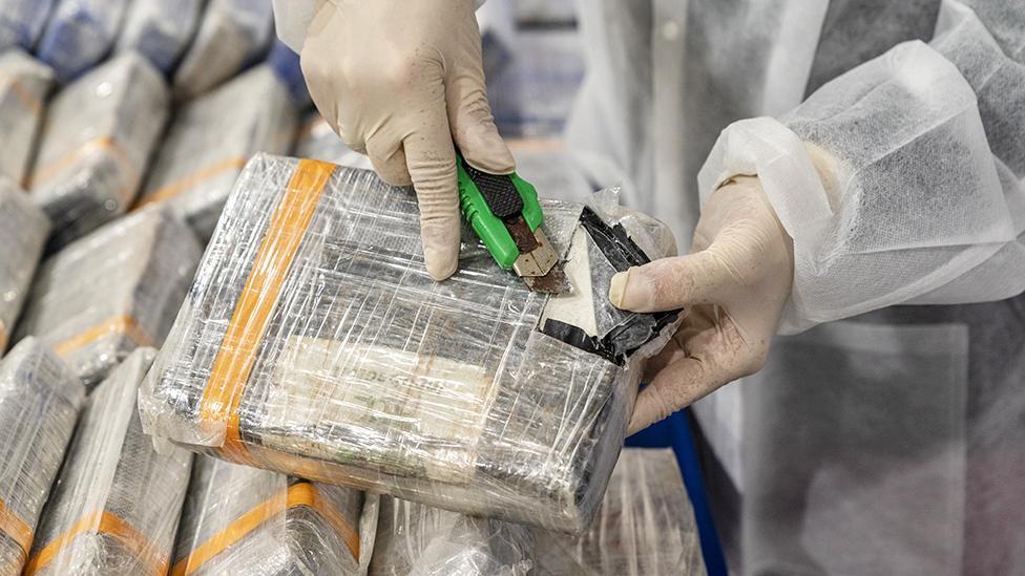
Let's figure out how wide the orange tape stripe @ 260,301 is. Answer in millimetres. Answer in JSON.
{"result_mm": 15}
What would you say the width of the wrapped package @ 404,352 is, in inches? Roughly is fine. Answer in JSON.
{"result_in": 5}
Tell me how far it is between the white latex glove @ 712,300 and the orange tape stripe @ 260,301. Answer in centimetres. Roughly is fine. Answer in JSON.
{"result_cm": 21}
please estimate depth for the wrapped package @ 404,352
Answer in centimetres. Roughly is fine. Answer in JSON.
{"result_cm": 57}
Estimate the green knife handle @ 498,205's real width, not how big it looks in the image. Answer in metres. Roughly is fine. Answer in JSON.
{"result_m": 0.03}
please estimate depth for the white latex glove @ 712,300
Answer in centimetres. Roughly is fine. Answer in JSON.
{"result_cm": 59}
